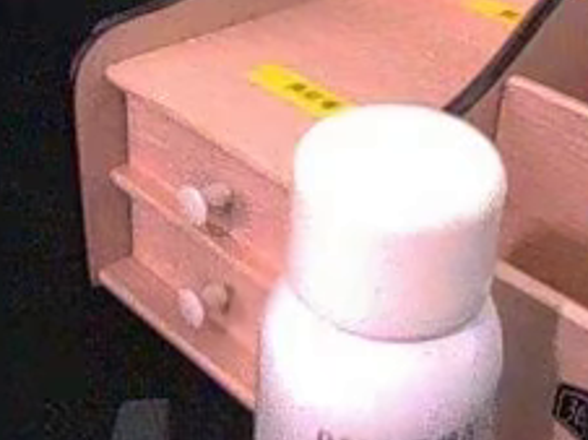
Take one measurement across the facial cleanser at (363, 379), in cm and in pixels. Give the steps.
Real span ~ 4.1 cm
Endpoints: (259, 375), (498, 386)
Span in the image = sqrt((498 - 259)**2 + (386 - 375)**2) = 239 px
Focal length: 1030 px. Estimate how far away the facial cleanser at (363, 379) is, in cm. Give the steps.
Distance = focal length * real span / span in the image = 1030 * 4.1 / 239 = 17.7 cm
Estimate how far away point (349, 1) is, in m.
0.383
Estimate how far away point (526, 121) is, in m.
0.283
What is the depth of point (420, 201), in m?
0.155
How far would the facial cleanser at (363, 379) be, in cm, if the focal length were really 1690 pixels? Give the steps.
Distance = focal length * real span / span in the image = 1690 * 4.1 / 239 = 29.0 cm
